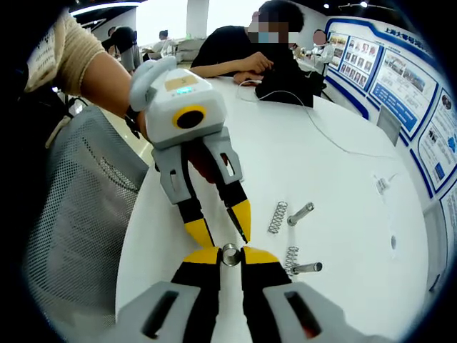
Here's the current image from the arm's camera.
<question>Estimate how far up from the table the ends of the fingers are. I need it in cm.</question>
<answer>7.3 centimetres</answer>
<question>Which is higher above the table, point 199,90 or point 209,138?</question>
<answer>point 199,90</answer>
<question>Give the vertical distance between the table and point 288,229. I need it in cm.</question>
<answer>0.0 centimetres</answer>
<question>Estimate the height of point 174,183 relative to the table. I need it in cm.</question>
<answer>8.3 centimetres</answer>
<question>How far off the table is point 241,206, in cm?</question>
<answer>6.9 centimetres</answer>
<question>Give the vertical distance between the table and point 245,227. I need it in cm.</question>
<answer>5.6 centimetres</answer>
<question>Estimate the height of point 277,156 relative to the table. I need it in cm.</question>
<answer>0.0 centimetres</answer>
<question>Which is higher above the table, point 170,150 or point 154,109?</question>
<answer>point 154,109</answer>
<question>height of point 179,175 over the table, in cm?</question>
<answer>8.7 centimetres</answer>
